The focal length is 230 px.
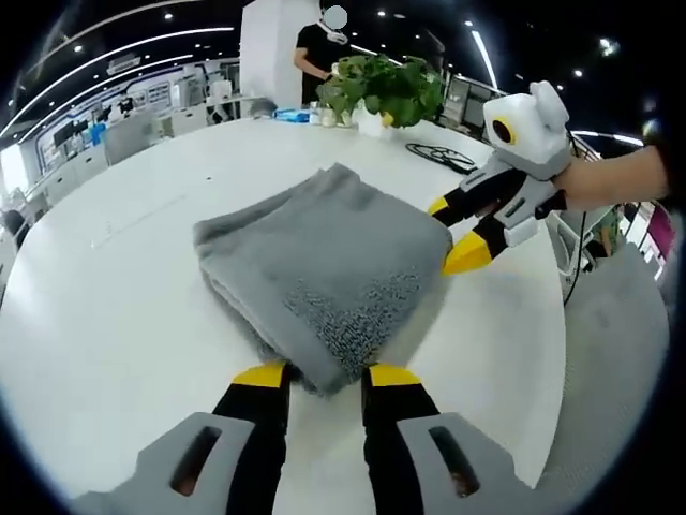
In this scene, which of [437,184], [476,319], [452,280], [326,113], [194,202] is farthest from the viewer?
[326,113]

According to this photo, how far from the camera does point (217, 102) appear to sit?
6.252ft

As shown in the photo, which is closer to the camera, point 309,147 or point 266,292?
point 266,292

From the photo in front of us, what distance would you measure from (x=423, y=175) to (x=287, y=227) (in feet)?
1.20

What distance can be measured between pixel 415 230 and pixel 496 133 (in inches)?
5.02

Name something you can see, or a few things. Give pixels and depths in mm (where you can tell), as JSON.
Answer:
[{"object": "leafy potted plant", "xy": [381, 91], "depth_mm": 486}, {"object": "white table", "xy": [107, 322]}, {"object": "black cable", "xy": [442, 156]}, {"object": "grey towel", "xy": [322, 268]}, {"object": "person", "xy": [321, 48]}]

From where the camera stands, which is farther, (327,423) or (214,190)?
(214,190)

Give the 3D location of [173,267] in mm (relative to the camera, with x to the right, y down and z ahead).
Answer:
(-167, 6, 192)

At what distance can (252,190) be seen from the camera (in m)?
0.31

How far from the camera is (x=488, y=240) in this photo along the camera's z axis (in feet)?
0.49

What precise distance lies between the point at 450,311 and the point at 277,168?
0.35 m

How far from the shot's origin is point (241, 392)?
0.246 feet

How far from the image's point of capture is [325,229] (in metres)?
0.19

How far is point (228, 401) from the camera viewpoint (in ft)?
0.22

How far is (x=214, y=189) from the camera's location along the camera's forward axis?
0.31 metres

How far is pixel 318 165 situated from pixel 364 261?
297 mm

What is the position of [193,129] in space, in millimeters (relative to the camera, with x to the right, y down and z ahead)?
(-1536, -1436, 1798)

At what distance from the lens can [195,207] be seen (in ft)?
0.90
